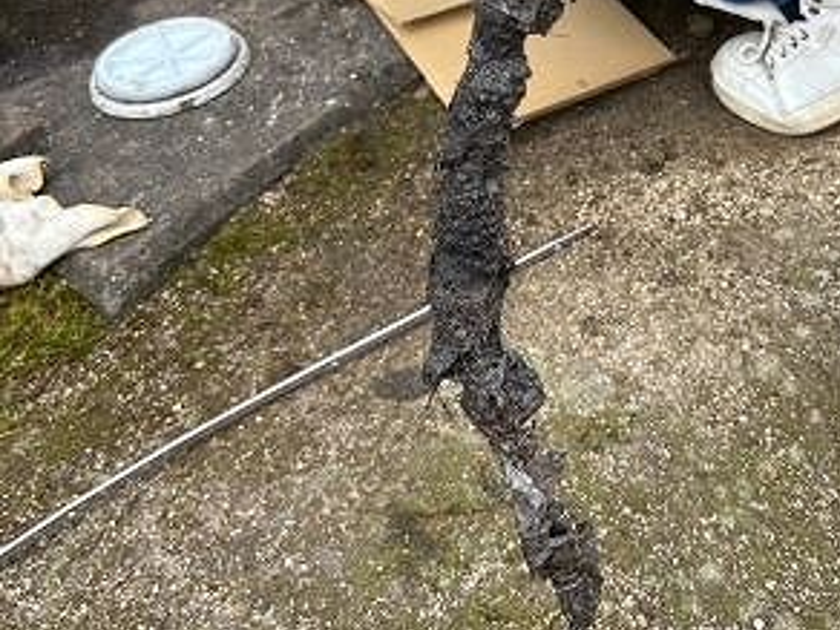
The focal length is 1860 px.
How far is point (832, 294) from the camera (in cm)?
169.3
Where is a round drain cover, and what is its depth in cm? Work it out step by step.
Location: (168, 67)
Edges: (90, 90), (245, 44)
Size in the image = sqrt((245 - 90)**2 + (90 - 44)**2) = 162 px
Real size ~ 17.8 cm
Distance from the camera = focal length * real size / size in the image = 1860 * 17.8 / 162 = 204.4 cm
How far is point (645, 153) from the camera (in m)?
1.887
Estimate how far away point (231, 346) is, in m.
1.730
